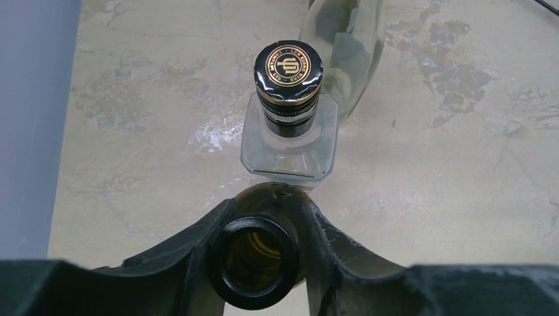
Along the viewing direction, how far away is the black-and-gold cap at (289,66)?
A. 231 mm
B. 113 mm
B

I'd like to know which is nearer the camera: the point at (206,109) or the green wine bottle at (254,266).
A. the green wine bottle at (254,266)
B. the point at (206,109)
A

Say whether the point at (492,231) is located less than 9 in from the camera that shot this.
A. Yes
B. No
B

